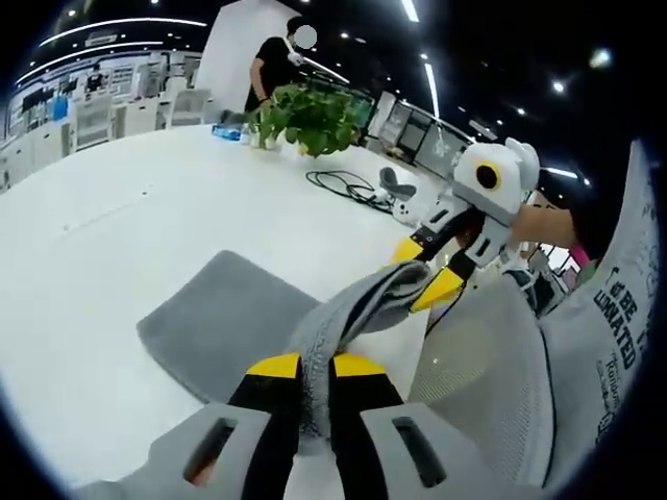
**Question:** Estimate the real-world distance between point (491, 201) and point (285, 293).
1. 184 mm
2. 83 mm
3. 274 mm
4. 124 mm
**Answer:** 3

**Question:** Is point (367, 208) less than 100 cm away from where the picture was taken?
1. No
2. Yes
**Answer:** 2

